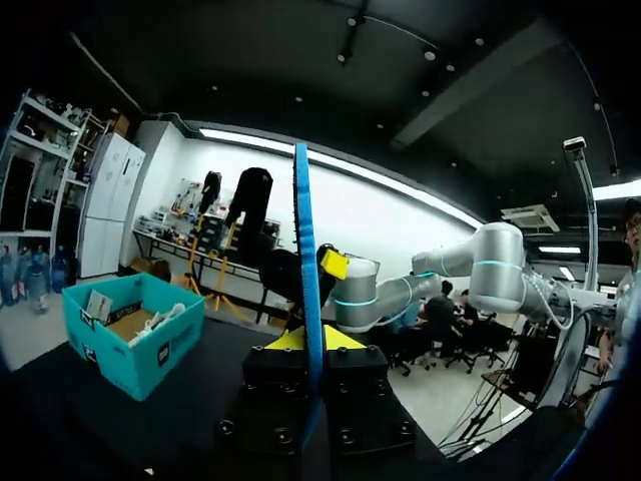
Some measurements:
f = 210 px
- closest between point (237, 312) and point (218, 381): Point (218, 381)
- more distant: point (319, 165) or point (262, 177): Point (319, 165)
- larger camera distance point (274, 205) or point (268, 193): Point (274, 205)
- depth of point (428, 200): 312 cm
